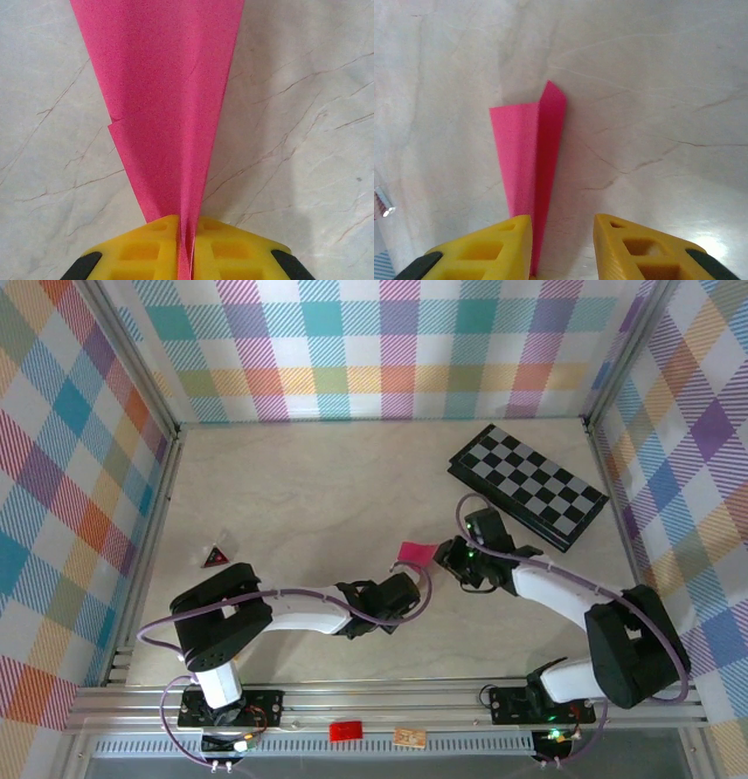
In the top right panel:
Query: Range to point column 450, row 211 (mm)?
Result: 283 mm.
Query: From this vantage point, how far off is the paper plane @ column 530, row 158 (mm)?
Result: 167 mm.
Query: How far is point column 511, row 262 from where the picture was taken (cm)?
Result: 6 cm.
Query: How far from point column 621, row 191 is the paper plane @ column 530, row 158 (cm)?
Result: 7 cm.
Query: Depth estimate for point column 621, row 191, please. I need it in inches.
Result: 5 in.
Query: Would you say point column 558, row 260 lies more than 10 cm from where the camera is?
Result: Yes.
